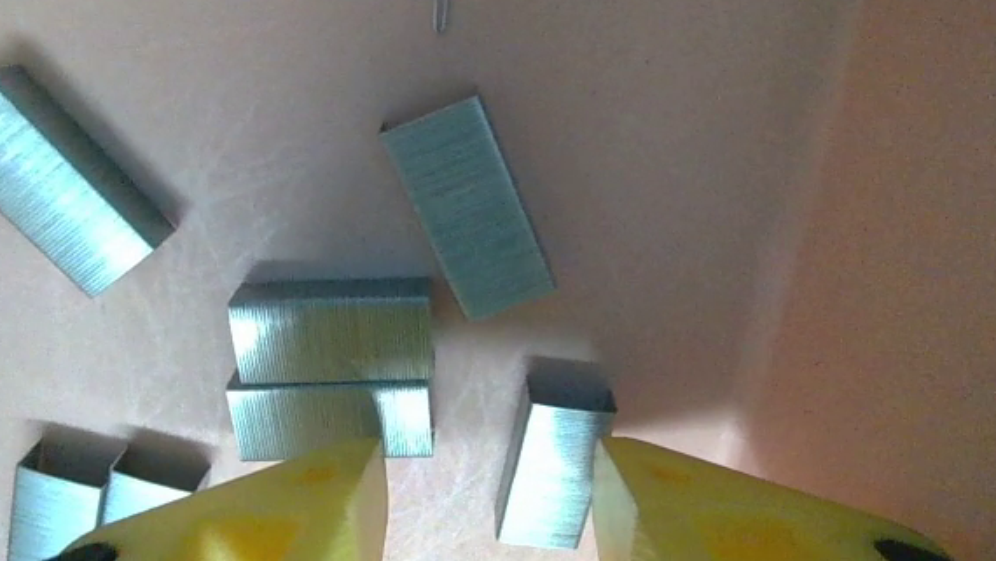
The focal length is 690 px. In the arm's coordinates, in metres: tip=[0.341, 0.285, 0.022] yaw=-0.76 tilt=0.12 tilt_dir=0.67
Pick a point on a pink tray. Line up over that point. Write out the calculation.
Pink tray: pixel (897, 140)
Where the gripper would land: (488, 436)
Error right in the image ≈ 0.048 m
Error up in the image ≈ 0.045 m
Image right, in the arm's axes = (cos(yaw), sin(yaw)) = (cos(-0.76), sin(-0.76)) = (0.725, -0.689)
Image up, in the arm's axes = (-sin(yaw), cos(yaw)) = (0.689, 0.725)
Move = error right × image right + error up × image up = 0.048 × (0.725, -0.689) + 0.045 × (0.689, 0.725) = (0.066, 0.000) m
New position = tip + move = (0.341, 0.285) + (0.066, 0.000) = (0.407, 0.285) m
Length of the move = √(0.066² + 0.000²) = 0.066 m
Lined up already (within 0.02 m)? 0.066 ≥ 0.02, so no
